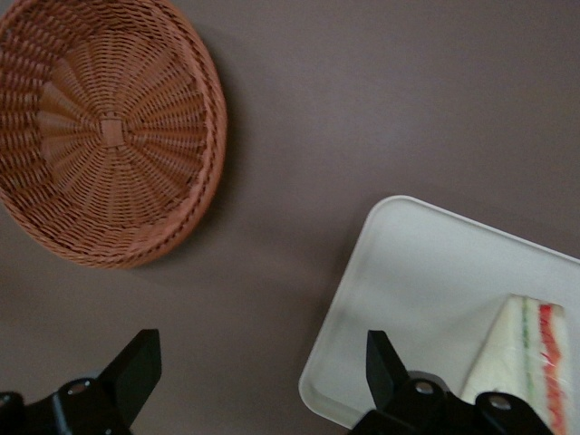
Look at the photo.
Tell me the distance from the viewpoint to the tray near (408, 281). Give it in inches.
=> 14.5in
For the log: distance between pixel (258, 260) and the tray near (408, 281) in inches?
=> 6.4in
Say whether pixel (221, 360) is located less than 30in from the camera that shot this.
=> Yes
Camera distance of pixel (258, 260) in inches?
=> 15.7in
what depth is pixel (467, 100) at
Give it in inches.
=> 13.1in
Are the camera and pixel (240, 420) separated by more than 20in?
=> No
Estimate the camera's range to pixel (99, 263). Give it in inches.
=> 14.8in
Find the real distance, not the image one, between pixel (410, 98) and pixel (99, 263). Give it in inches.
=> 14.4in
